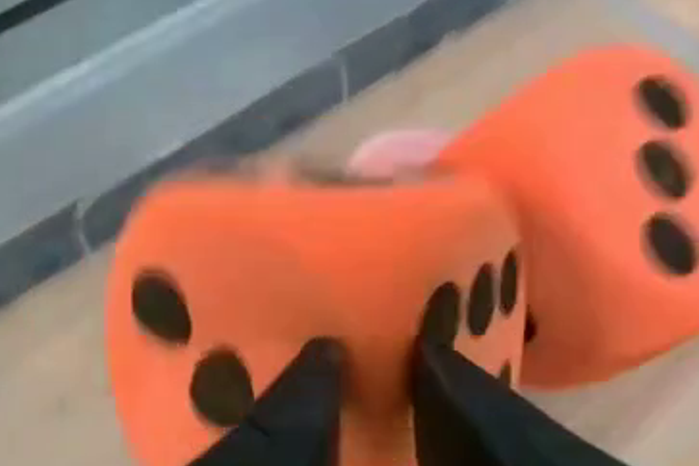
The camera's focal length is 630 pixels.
How far to go forward till I'm level with the die near (615, 151)?
Answer:
6.3 cm
State the up/down offset of the die near (615, 151) from the gripper's pointing line in the tool frame.
Answer:
Up: 2.7 cm
Looking at the image, does the die near (615, 151) sit to the right of the end effector? Write 1 for yes and 0 for no.
Answer:
1
